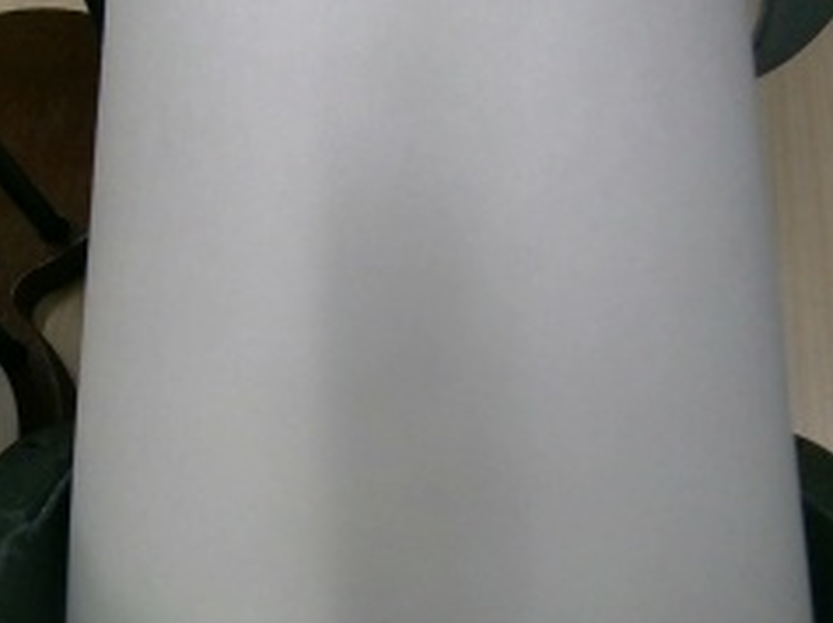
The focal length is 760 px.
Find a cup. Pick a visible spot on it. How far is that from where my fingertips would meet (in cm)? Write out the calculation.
Where the fingertips would meet: at (394, 460), depth ~ 11.4 cm
Cup: at (435, 393), depth ~ 5.8 cm
Forward = object depth - fingertip depth = 5.8 - 11.4 = -5.6 cm
Right of the fingertips ~ -0.1 cm
Down from the fingertips ~ -0.9 cm
Straight-line distance = sqrt(forward**2 + right**2 + down**2) = sqrt((-5.6)**2 + (-0.1)**2 + (-0.9)**2) = 5.7 cm
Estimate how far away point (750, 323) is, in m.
0.065
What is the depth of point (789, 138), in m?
0.198
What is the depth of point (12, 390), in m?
0.183
